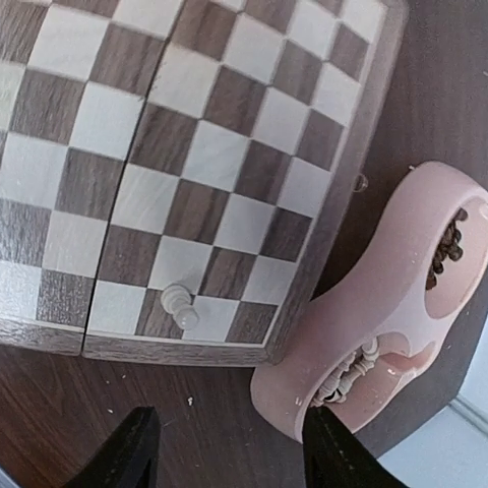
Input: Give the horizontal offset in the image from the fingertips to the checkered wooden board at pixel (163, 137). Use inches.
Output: 1.2 inches left or so.
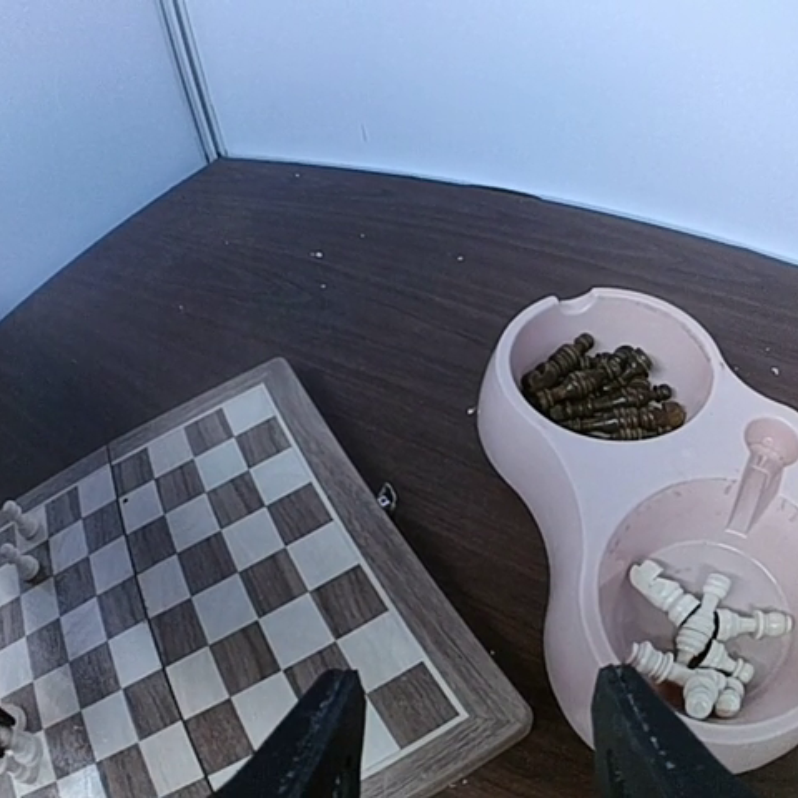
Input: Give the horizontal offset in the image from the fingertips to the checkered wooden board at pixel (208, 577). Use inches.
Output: 5.5 inches left or so.
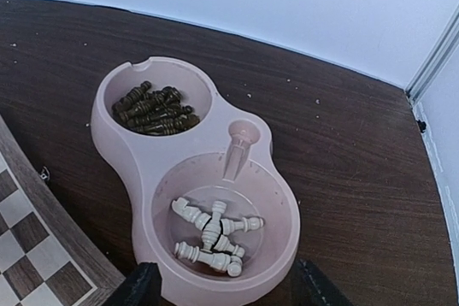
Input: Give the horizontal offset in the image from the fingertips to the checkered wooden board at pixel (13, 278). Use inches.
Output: 6.9 inches left or so.
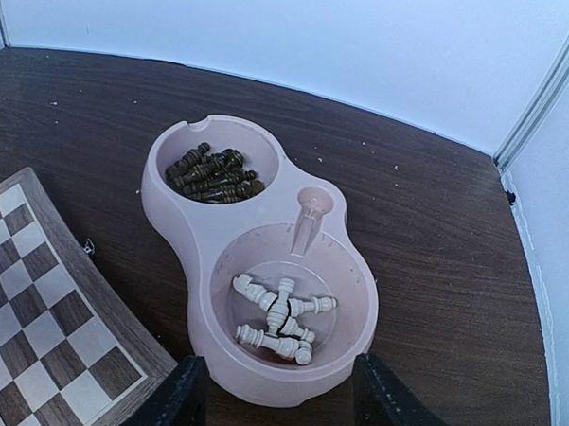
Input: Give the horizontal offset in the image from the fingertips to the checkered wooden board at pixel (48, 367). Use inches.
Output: 6.7 inches left or so.
